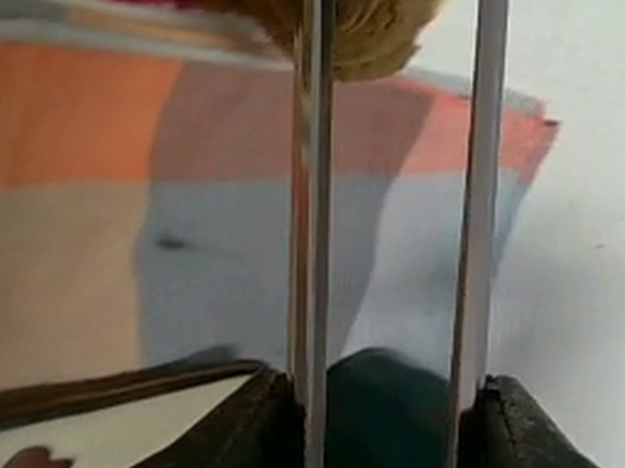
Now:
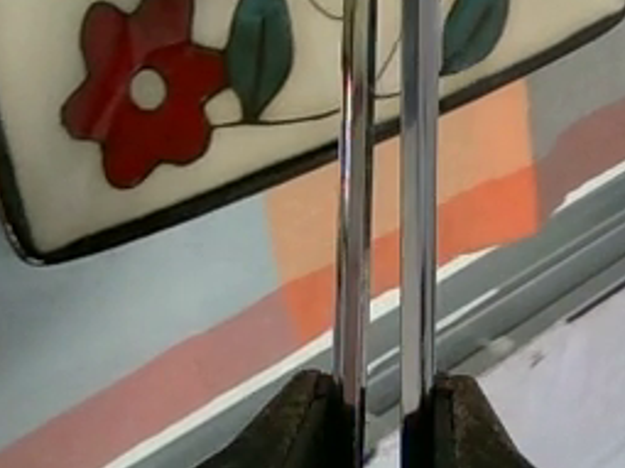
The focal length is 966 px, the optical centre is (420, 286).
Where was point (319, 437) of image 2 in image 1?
on the gripper
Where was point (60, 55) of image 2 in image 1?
out of view
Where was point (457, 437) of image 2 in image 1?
on the gripper
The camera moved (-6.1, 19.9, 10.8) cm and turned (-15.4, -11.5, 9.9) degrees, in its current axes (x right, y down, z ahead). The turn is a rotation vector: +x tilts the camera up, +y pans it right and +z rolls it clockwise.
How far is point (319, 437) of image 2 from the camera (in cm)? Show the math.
Match in image 1: it moves with the camera, so can't triangulate
Depth ≈ 12.3 cm
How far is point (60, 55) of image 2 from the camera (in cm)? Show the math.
Match in image 1: out of view, so can't triangulate
Depth ≈ 18.3 cm
